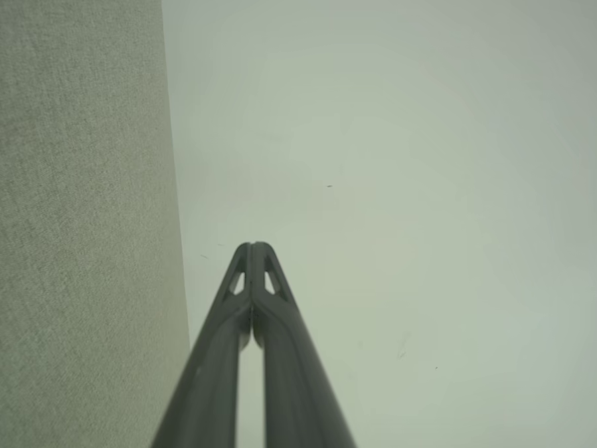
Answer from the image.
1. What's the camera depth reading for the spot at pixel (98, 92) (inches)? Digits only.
6.7
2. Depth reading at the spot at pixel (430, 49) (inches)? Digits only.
19.3
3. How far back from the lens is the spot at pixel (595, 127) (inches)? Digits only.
21.6
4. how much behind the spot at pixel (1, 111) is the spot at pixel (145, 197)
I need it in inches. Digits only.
5.8
